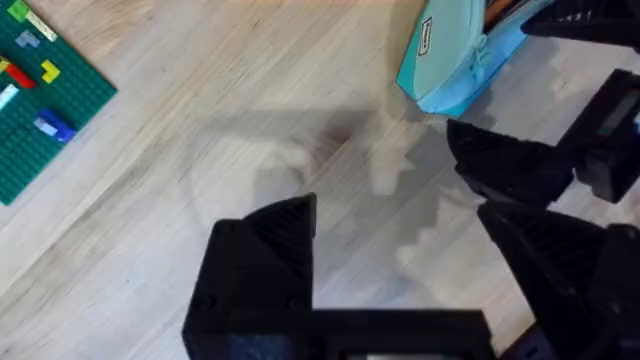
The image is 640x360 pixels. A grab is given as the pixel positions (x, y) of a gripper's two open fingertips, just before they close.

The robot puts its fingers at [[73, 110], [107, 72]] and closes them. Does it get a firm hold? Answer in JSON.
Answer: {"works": false, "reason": "misses"}

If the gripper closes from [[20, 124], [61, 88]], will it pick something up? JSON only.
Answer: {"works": false, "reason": "slips"}

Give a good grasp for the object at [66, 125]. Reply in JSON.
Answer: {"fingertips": [[42, 136], [70, 109]]}

